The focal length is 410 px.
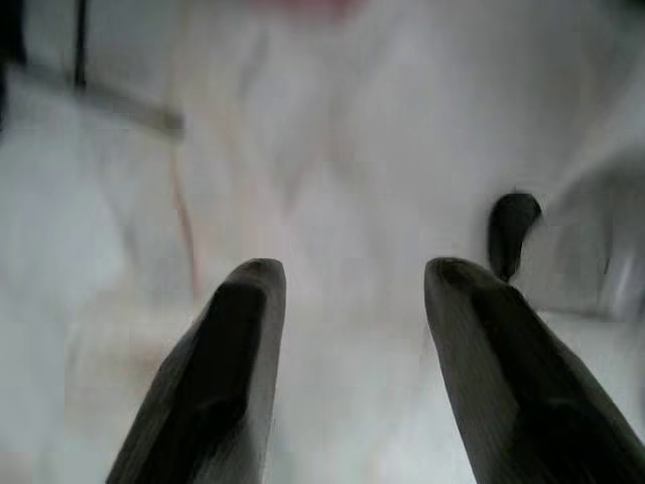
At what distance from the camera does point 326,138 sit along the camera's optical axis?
679mm

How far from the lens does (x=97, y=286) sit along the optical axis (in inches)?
32.58

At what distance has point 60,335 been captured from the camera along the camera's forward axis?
0.849 meters

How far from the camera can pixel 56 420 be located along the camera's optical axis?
85.2cm

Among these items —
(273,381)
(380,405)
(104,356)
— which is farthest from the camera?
(104,356)

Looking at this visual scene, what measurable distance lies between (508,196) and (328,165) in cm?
27.9

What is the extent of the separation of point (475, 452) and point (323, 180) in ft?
2.011

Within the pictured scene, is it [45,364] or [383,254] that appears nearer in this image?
[383,254]

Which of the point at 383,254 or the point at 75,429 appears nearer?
the point at 383,254

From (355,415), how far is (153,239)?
19.27 inches

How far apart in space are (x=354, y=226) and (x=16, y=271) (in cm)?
74.1

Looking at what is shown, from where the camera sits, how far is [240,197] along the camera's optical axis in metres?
0.721

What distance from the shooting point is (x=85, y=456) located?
839mm

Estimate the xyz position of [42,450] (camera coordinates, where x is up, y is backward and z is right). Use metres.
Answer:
(-0.434, -0.860, -0.589)

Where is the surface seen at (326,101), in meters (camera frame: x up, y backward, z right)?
(0.236, -0.689, 0.001)

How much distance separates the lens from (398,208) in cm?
64.1

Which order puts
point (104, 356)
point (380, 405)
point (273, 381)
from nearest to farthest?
point (273, 381) → point (380, 405) → point (104, 356)

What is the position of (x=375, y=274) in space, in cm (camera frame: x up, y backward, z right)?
(-5.1, -64.4, 7.8)

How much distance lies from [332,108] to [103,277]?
560 millimetres

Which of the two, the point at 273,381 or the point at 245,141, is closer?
the point at 273,381

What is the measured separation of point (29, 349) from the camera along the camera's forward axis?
2.835 feet

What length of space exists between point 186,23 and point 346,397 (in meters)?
0.765

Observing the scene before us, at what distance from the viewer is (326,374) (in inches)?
25.79
